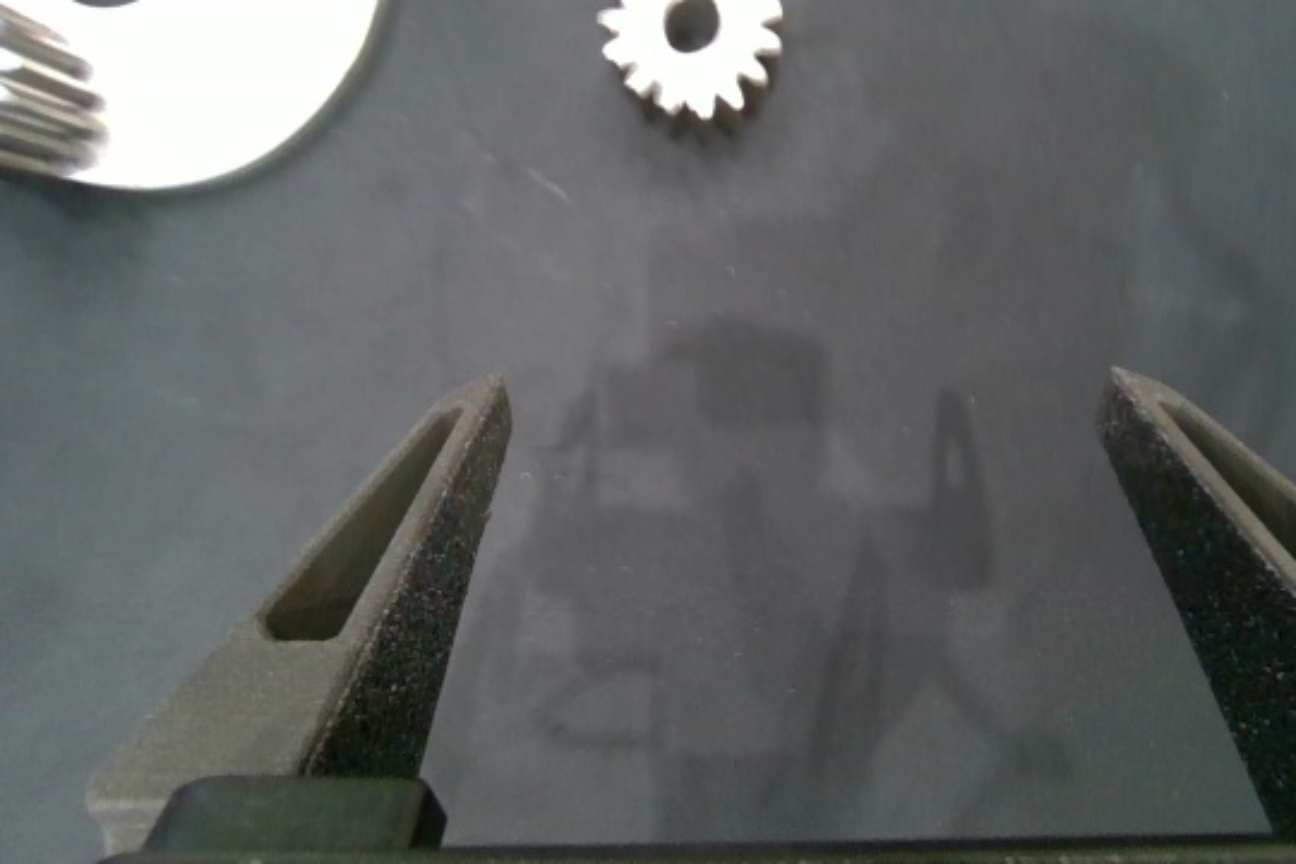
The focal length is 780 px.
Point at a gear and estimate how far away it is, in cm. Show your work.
Location: (690, 46)
Endpoints: (608, 60), (764, 60)
Apparent size = 764 − 608 = 156 px
Physical size ≈ 3.8 cm
Distance = focal length × physical size / apparent size = 780 × 3.8 / 156 = 19.0 cm
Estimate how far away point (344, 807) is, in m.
0.060
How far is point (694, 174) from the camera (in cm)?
21.2
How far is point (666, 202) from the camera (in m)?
0.212
